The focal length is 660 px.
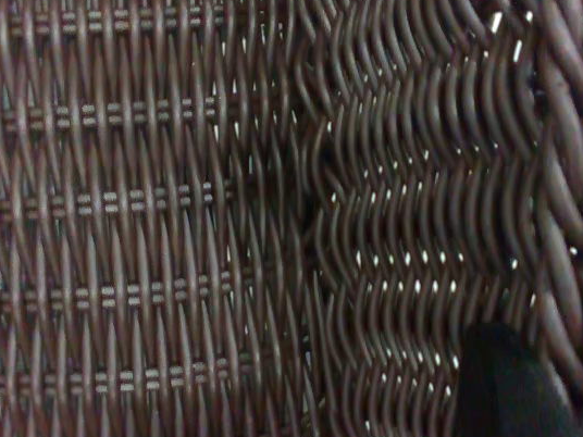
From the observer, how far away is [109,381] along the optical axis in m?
0.193

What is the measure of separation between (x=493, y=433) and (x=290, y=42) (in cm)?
13.9

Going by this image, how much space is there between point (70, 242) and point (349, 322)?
0.084m

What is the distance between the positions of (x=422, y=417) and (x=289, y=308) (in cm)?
5.9

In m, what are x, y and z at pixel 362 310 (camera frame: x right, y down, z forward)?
(0.018, 0.023, 0.169)

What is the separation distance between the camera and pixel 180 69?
0.199 m

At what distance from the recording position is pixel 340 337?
0.600 feet

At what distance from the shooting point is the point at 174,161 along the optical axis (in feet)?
0.650

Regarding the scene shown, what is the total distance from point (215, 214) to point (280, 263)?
0.079 feet

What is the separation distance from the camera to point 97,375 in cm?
19.3

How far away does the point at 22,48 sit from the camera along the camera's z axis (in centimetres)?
19.7

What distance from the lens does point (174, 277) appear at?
19.7cm

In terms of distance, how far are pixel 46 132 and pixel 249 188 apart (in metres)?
0.061

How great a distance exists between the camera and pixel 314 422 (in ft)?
0.643

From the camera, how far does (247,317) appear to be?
199 mm

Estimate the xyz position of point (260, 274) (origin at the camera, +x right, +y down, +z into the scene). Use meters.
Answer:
(-0.009, 0.017, 0.199)

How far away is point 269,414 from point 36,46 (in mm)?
128

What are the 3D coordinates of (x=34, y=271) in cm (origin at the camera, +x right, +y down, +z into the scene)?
(-7.4, 1.5, 19.4)
